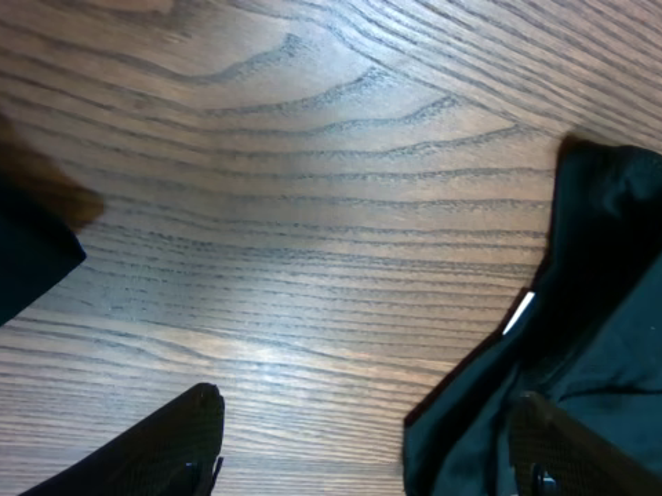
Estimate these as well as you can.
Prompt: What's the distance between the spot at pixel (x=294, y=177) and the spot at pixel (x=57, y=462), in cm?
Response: It's about 16.9 centimeters.

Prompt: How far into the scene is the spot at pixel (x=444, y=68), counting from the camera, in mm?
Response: Approximately 163 millimeters.

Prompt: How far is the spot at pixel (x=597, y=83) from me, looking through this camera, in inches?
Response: Roughly 6.9 inches from the viewpoint.

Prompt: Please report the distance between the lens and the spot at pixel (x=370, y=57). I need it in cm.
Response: I'd estimate 15.7 centimeters.

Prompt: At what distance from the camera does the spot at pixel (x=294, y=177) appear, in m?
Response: 0.172 meters, roughly.

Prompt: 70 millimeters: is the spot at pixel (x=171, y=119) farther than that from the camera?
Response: Yes

